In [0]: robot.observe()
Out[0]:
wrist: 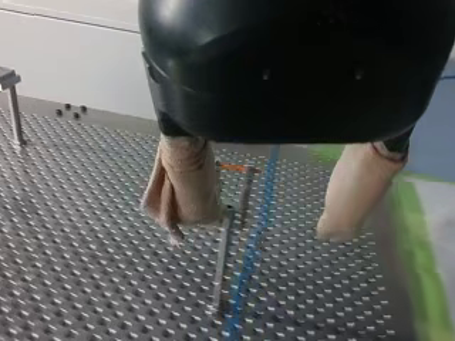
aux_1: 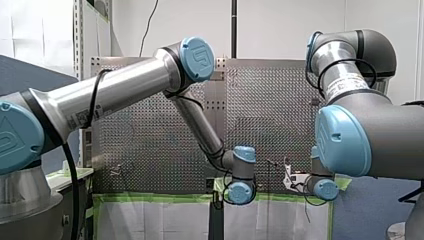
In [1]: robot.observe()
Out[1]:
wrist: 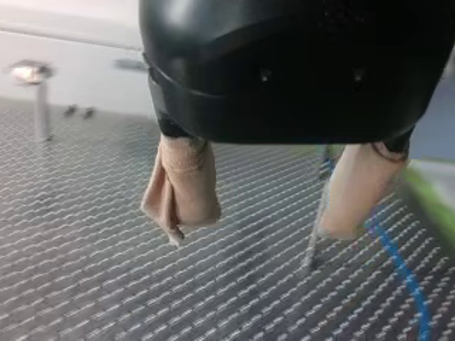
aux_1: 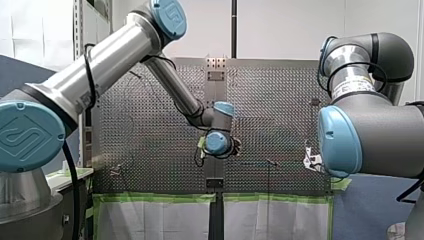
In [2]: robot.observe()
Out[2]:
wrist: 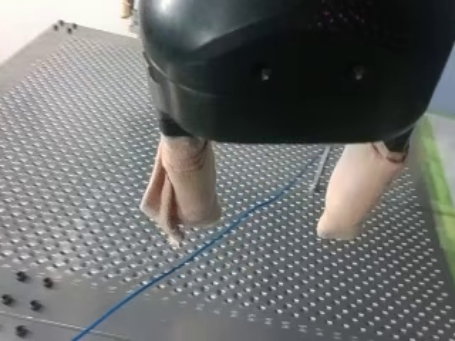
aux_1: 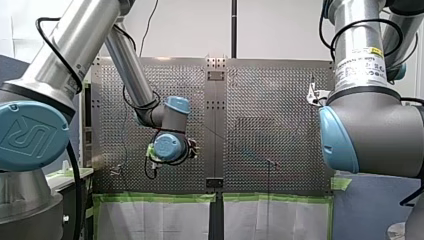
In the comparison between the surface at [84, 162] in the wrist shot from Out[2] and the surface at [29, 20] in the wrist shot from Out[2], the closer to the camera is the surface at [84, 162] in the wrist shot from Out[2].
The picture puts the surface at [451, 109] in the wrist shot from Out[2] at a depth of 1012 mm.
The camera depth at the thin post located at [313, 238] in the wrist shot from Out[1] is 439 mm.
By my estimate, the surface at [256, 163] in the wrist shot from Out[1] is 674 mm from the camera.
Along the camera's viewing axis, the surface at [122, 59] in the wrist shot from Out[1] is 1153 mm out.
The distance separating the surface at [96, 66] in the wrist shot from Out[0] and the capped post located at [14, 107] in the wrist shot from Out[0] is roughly 597 mm.
